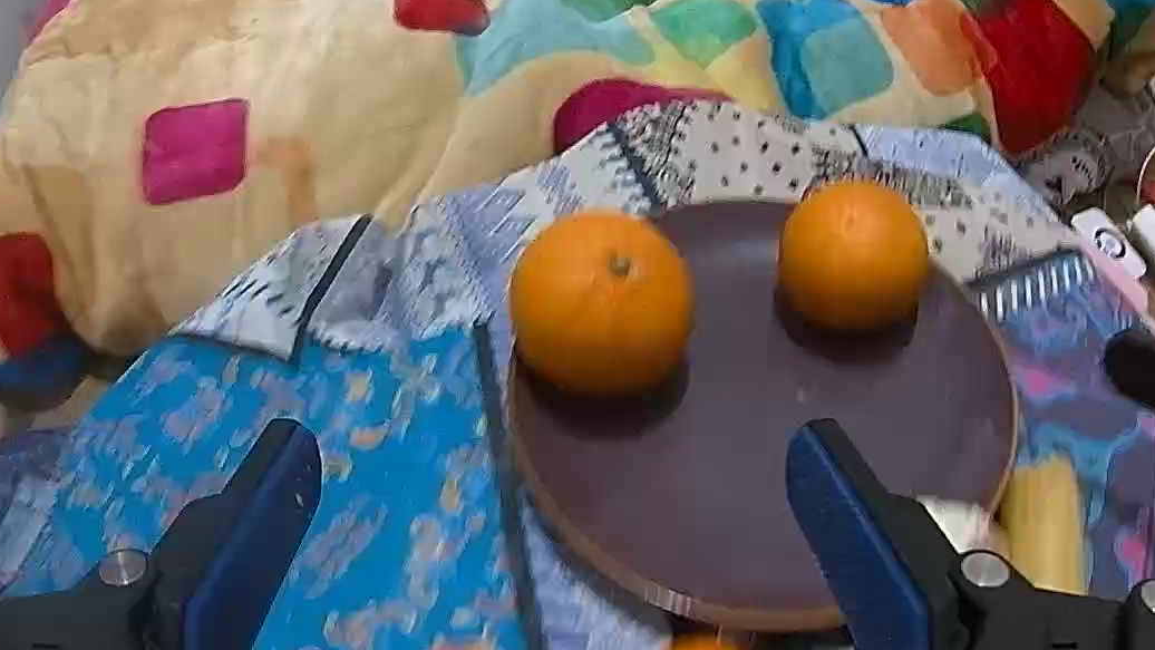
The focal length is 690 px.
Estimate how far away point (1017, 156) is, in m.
0.535
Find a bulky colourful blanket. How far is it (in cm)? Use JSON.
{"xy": [246, 71], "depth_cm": 49.8}
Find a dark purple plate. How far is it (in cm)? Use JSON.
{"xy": [661, 490], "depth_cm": 22.8}
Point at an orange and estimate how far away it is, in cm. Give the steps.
Pixel: (599, 288)
Edges: (601, 211), (601, 396)
Apparent size = 396 - 211 = 185 px
True size ≈ 6.6 cm
Distance = focal length * true size / apparent size = 690 * 6.6 / 185 = 24.6 cm
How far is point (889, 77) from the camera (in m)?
0.511
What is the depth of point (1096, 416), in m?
0.225
